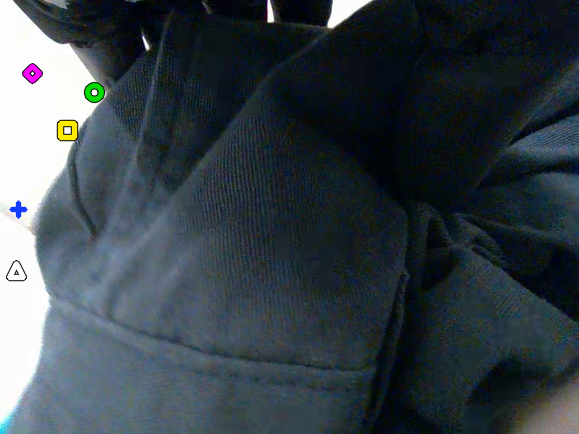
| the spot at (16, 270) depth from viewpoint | 18.2 inches |
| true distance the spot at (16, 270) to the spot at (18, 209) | 3.9 inches |
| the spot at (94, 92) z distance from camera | 19.3 inches |
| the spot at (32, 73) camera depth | 18.2 inches |
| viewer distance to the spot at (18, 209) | 20.0 inches |
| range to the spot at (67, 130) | 19.5 inches |
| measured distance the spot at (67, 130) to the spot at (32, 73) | 3.1 inches |
